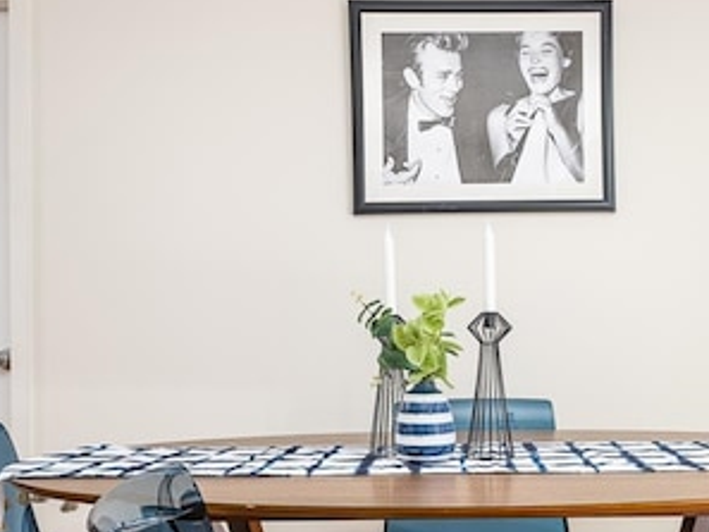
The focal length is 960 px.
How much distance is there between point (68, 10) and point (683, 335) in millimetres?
1968

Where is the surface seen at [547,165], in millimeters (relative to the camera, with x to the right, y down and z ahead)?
(549, -284, 2701)

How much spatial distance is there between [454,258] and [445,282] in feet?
0.24

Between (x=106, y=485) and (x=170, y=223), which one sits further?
(x=170, y=223)

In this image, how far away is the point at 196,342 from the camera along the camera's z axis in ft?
9.14

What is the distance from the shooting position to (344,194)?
2.77 meters

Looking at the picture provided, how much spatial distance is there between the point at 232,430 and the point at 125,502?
1.78 m

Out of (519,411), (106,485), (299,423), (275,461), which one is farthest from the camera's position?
(299,423)

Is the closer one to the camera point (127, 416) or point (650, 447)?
point (650, 447)

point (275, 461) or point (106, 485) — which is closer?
point (106, 485)

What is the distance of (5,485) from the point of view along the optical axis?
1.53 meters

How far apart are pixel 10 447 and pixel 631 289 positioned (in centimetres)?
165

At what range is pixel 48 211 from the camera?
2.84 m

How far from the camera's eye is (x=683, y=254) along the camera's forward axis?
8.77ft

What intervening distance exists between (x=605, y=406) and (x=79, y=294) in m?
1.52

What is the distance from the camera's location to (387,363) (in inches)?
69.7

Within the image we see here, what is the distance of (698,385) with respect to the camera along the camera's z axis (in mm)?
2642

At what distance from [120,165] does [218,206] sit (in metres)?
0.29

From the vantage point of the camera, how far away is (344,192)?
9.09 ft

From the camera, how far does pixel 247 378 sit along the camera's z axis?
2.77 m

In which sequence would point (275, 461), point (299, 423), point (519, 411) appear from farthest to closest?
point (299, 423)
point (519, 411)
point (275, 461)

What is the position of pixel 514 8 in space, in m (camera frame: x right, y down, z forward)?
(0.46, -0.72, 2.74)

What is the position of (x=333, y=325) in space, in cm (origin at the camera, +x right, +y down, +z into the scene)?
(-6, 17, 275)
